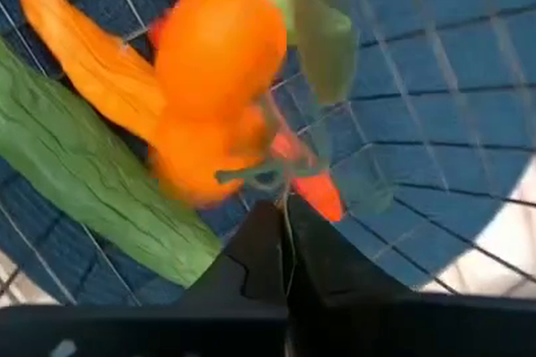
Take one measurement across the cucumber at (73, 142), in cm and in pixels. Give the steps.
Physical span ≈ 3.9 cm
Opposite edges: (33, 186), (97, 116)
Span in the image = sqrt((97 - 33)^2 + (186 - 116)^2) = 95 px
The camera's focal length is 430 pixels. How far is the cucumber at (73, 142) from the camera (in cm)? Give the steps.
Depth = focal length * physical span / span in the image = 430 * 3.9 / 95 = 17.7 cm
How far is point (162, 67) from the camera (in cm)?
17.2
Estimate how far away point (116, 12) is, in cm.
20.8
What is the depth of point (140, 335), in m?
0.035
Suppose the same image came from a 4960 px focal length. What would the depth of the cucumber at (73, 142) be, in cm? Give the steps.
Depth = focal length * physical span / span in the image = 4960 * 3.9 / 95 = 203.6 cm
